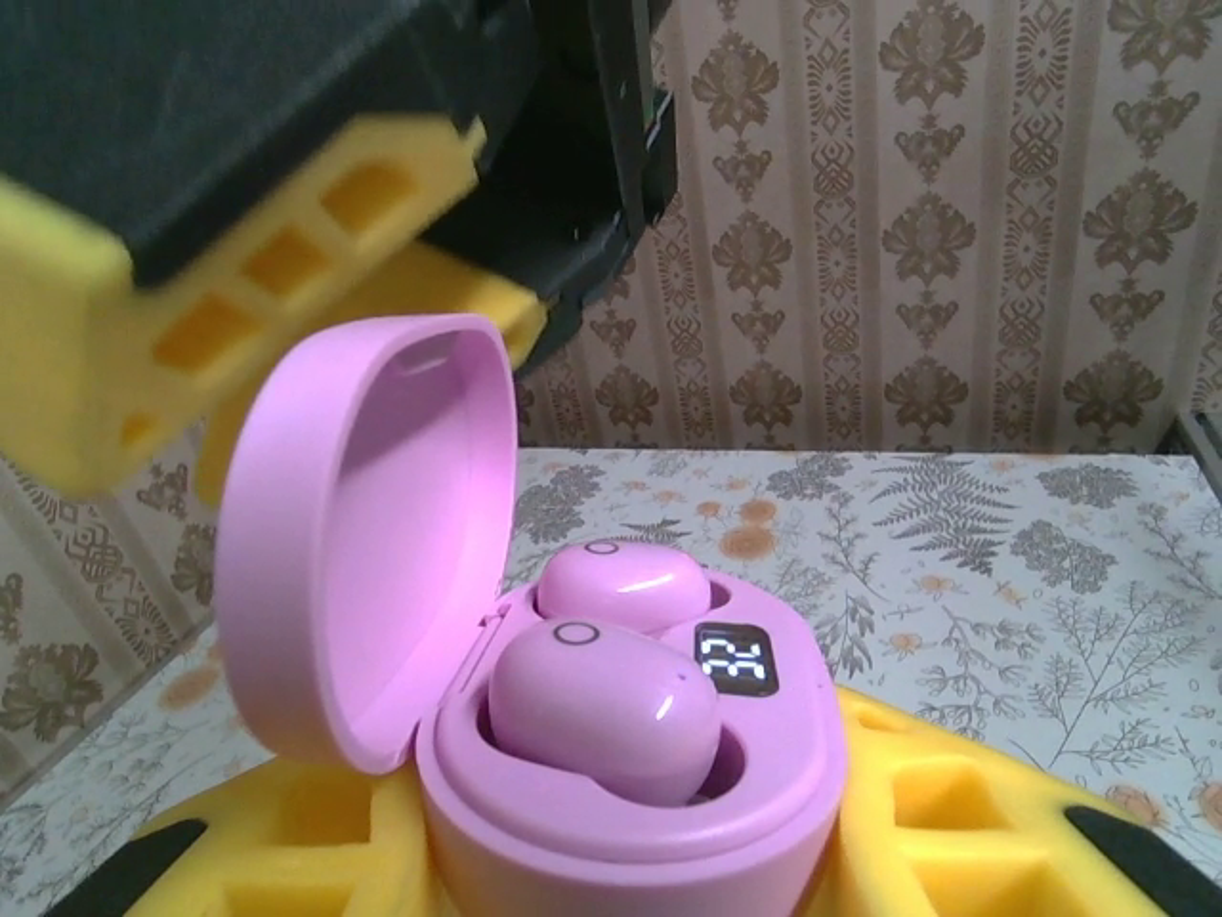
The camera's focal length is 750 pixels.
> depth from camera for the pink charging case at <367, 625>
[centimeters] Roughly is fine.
7 centimeters
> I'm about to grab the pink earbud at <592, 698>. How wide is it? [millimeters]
14 millimeters
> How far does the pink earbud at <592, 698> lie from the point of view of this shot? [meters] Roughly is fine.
0.06 meters
